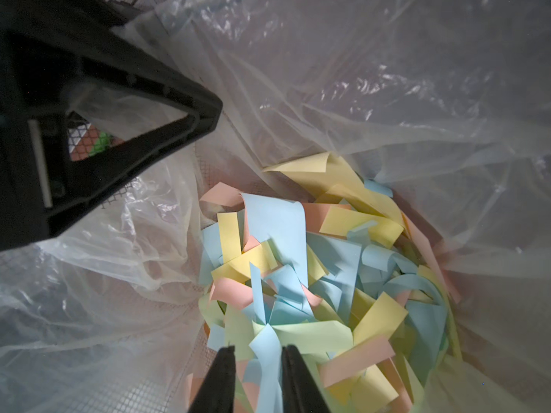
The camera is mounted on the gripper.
Do we move right or left to line up with the pale yellow sticky note near (386, 313)? Answer in a sentence. Aligning the TCP with the pale yellow sticky note near (386, 313) requires a shift to the right.
is it lined up with the pink note near (371, 351) within 1 inch or not Nope.
Quick one: depth of the pink note near (371, 351)? A rough figure will do. Answer in a sentence. The depth of the pink note near (371, 351) is 5 inches.
